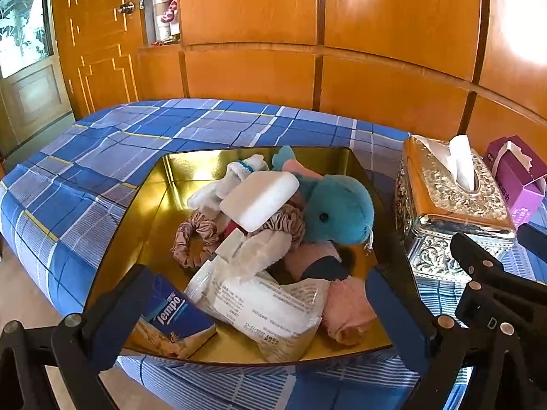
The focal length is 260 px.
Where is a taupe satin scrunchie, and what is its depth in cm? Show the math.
Pixel: (197, 223)
Opposite edges: (175, 259), (214, 222)
Apparent span = √((214 − 175)² + (259 − 222)²) = 54 px
Physical span ≈ 5.7 cm
Depth = focal length × physical span ÷ apparent span = 260 × 5.7 ÷ 54 = 27.4 cm
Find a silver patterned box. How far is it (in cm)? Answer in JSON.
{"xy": [434, 208], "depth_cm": 18.3}
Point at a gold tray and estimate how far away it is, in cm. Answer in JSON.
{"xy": [144, 237], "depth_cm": 29.2}
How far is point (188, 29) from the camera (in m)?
0.586
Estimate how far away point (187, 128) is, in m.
0.536
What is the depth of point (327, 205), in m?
0.222
